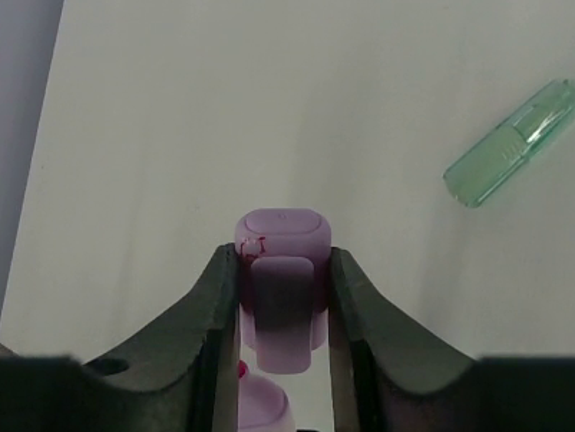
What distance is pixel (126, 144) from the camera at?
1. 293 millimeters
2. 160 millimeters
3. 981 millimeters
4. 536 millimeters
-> 4
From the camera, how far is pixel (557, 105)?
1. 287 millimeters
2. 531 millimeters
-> 1
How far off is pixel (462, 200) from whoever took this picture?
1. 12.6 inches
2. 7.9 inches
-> 1
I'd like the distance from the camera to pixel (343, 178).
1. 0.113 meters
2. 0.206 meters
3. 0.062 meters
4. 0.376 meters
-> 4
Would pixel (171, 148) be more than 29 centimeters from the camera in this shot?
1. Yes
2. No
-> 1
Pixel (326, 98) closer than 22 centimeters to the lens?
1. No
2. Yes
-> 1
